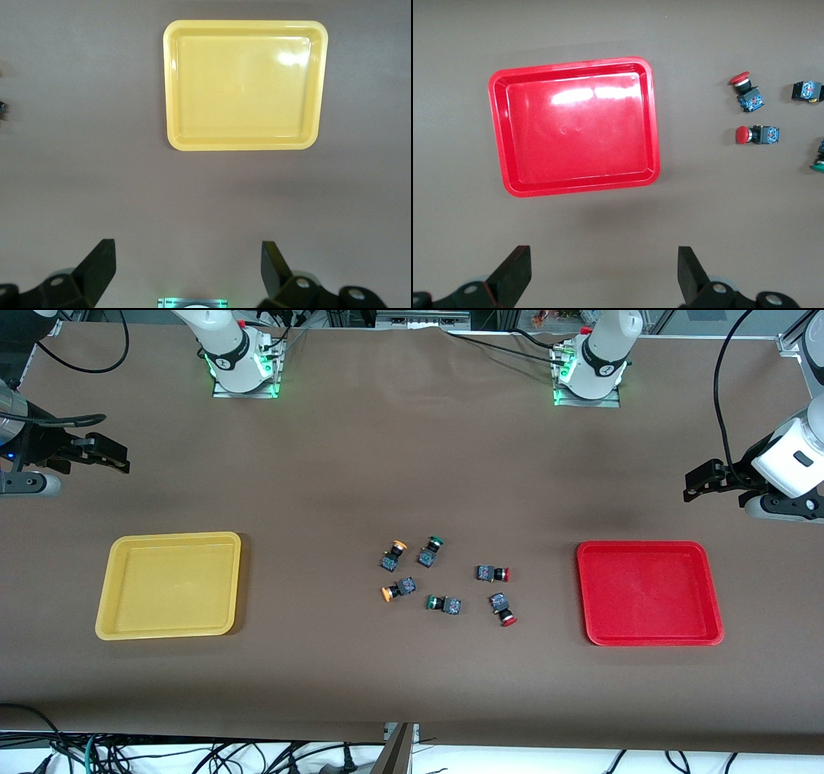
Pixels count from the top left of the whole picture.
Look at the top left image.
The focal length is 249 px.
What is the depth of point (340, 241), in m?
0.652
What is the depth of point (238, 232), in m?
0.638
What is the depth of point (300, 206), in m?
0.624
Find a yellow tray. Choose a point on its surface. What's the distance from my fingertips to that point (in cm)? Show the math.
Where the fingertips would meet: pixel (190, 245), depth: about 16.4 cm
Yellow tray: pixel (244, 24), depth: about 49.0 cm
Forward = object depth - fingertip depth = 49.0 - 16.4 = 32.6 cm
Right of the fingertips: about 8.5 cm
Down from the fingertips: about -31.9 cm
Total distance = sqrt(forward^2 + right^2 + down^2) = sqrt(32.6^2 + 8.5^2 + (-31.9)^2) = 46.4 cm
